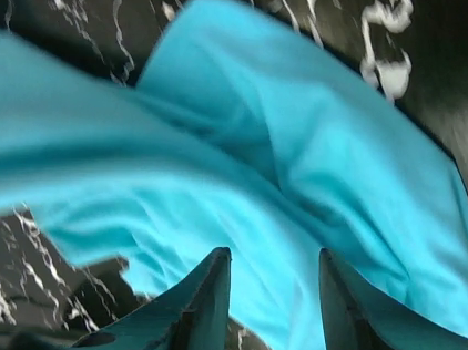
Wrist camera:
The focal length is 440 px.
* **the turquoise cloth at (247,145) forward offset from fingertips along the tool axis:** 100 mm
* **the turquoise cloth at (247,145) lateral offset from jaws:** left 15 mm
